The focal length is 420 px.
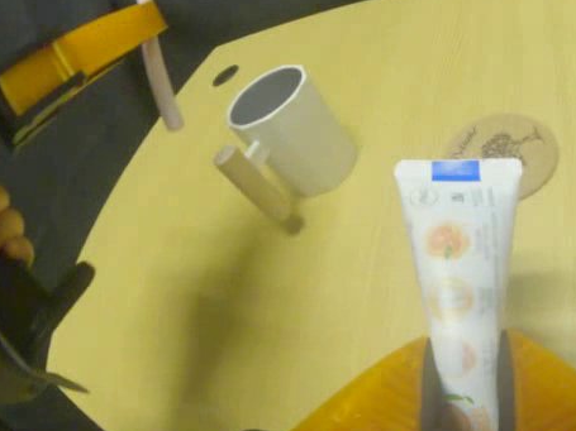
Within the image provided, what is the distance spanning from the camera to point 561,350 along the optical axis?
0.638 ft

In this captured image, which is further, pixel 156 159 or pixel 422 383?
pixel 156 159

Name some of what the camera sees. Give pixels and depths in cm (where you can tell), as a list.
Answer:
- toothpaste (457, 269): 10.5 cm
- toothbrush (161, 84)
- cup (291, 129): 33.1 cm
- round coaster (512, 151)

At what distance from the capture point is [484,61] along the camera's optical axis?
37.2 centimetres

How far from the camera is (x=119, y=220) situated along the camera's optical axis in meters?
0.629

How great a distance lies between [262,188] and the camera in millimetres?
330

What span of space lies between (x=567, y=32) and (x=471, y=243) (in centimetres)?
40.6

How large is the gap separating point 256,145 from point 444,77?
8.91 inches

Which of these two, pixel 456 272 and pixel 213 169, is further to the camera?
pixel 213 169

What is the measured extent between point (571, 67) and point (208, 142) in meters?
0.487

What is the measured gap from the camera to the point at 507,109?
31.7 cm

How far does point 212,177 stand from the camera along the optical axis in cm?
52.4

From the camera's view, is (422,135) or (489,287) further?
(422,135)

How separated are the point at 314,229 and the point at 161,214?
0.267 metres

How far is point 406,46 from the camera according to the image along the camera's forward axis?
0.467m

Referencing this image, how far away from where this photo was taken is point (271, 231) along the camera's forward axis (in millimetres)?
409

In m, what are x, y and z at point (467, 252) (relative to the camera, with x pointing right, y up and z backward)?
(0.048, -0.012, -0.102)

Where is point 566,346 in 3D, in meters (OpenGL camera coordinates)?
(0.157, -0.099, -0.193)
